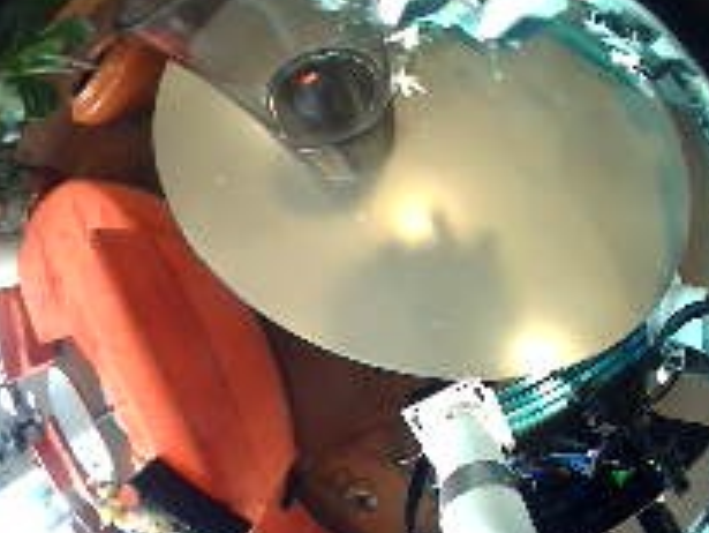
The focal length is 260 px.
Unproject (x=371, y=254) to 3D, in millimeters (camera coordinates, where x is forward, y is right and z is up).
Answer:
(301, 20, 14)

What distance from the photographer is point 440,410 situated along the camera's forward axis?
0.332m

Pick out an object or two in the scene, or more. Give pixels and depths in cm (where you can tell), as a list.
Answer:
- glass vase (330, 98)
- table (468, 219): 28.4 cm

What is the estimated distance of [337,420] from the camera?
0.993 metres

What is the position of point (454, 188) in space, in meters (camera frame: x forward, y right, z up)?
(0.287, 0.110, 0.090)

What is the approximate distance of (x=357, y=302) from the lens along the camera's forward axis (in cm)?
30.2

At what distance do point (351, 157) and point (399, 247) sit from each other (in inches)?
4.23

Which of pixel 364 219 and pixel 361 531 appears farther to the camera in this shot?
pixel 361 531

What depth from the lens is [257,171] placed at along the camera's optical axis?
32.7cm

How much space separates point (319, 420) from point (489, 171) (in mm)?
1115

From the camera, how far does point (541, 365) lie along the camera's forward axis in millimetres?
262

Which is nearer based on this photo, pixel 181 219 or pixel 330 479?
pixel 181 219

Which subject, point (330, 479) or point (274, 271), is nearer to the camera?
point (274, 271)

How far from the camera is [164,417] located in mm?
502

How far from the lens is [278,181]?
1.056 feet

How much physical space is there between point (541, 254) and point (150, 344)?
826 mm

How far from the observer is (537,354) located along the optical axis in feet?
0.865

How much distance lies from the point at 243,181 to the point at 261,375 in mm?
811
